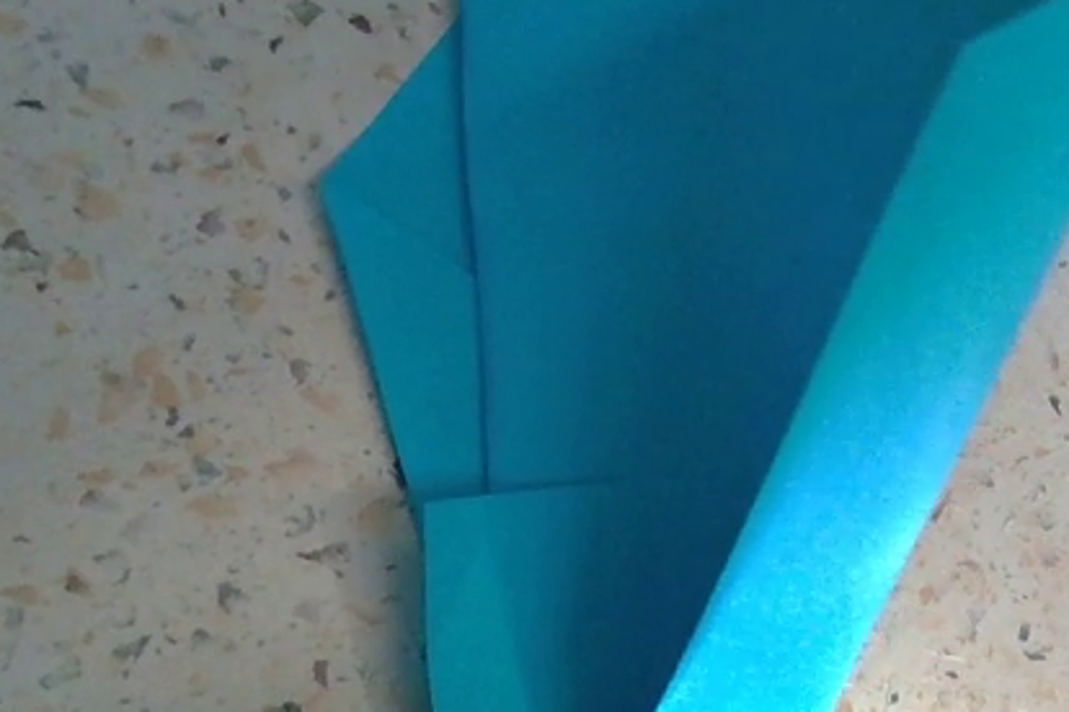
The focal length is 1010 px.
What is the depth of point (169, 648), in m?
0.087
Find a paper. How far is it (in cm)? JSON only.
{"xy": [701, 228], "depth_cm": 11.3}
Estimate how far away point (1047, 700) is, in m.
0.118
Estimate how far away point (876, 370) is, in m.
0.102
